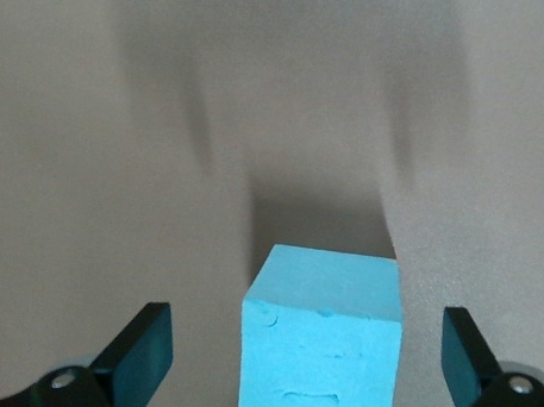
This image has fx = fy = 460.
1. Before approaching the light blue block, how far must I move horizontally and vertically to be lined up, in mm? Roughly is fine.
right by 5 mm, up by 1 mm
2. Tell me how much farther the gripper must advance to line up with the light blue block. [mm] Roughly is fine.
~9 mm
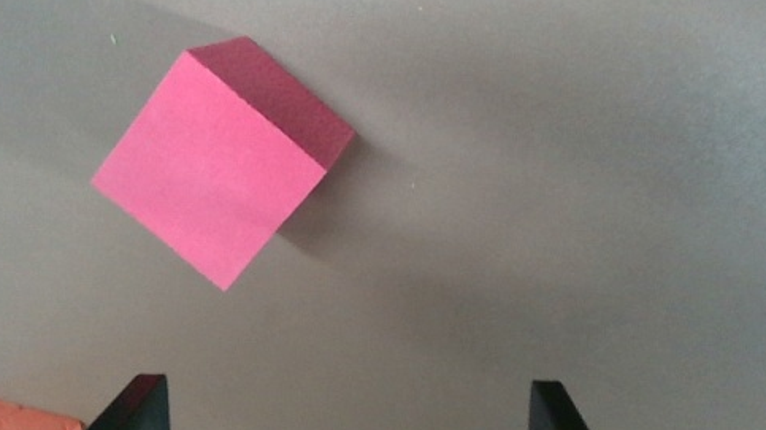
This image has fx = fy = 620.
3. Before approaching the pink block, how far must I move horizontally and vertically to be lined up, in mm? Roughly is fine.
left by 41 mm, up by 71 mm
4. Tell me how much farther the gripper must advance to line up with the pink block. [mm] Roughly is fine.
~42 mm
